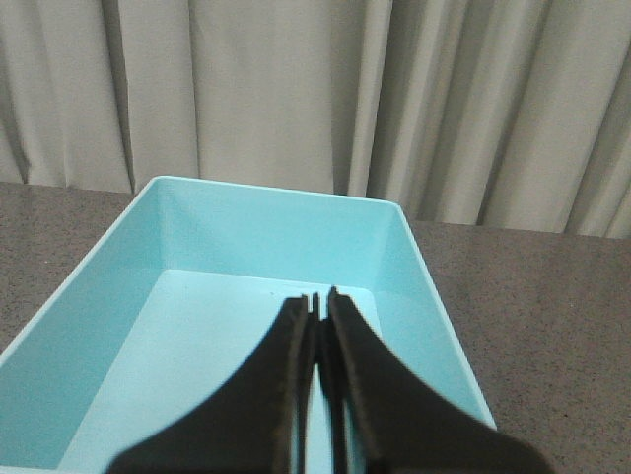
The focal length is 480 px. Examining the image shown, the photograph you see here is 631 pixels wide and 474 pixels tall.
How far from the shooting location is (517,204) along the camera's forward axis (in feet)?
2.37

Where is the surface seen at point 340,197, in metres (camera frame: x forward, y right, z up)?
(0.474, 0.024, 0.017)

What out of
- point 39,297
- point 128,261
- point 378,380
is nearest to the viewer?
point 378,380

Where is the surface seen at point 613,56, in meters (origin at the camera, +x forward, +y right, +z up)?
(0.617, 0.376, 0.200)

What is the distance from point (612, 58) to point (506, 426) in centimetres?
49.2

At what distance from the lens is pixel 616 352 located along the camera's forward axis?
1.548 feet

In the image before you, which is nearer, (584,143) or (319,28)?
(319,28)

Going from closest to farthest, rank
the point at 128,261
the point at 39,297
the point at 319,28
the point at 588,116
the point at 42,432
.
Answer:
the point at 42,432 < the point at 128,261 < the point at 39,297 < the point at 319,28 < the point at 588,116

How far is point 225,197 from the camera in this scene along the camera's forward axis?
47.2 centimetres

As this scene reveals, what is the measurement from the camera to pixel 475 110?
2.179ft

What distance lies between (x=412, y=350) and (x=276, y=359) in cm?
29.1

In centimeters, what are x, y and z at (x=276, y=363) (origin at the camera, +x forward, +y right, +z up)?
(8.5, -0.7, -2.6)

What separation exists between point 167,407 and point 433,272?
348mm

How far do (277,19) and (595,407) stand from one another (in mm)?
514

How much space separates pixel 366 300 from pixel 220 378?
0.18 m

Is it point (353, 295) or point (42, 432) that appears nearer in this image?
point (42, 432)

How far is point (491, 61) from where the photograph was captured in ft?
2.08

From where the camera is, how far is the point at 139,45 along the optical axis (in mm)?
571

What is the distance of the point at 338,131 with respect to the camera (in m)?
0.67

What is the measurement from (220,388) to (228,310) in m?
0.39

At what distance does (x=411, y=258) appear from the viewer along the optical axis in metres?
0.39

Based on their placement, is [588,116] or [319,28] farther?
[588,116]

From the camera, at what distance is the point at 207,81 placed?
2.047ft
